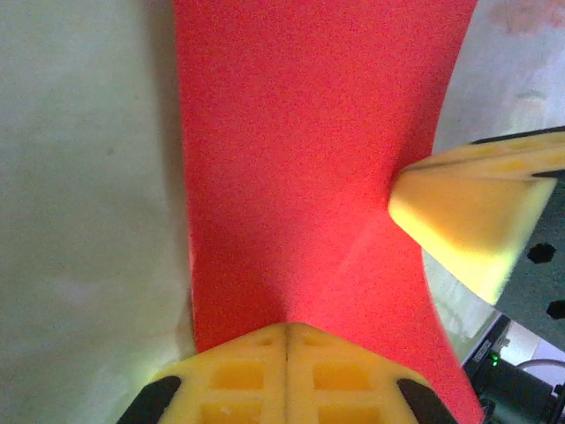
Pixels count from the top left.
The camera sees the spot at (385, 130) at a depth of 0.098 metres.
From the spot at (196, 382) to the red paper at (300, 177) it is 0.047 metres.
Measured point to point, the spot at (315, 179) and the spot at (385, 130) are 0.030 metres apart.
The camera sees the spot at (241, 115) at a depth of 0.063 metres.
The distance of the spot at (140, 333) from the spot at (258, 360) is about 0.024 metres.
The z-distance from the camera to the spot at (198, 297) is 0.068 metres.
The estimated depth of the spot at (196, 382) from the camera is 0.063 metres.
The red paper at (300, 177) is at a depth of 0.080 metres.
